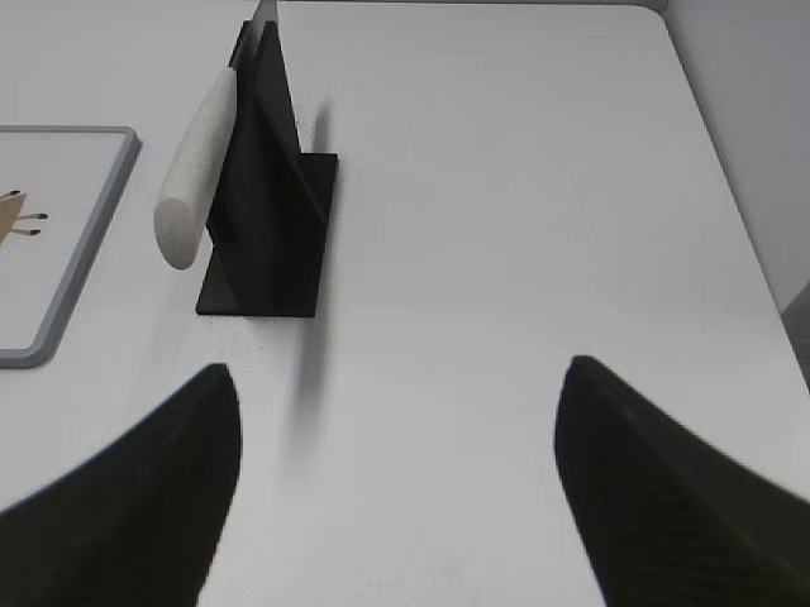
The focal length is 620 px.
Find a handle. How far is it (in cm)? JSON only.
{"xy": [194, 171], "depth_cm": 28.6}
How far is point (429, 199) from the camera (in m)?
0.474
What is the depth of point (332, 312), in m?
0.413
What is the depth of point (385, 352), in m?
0.395
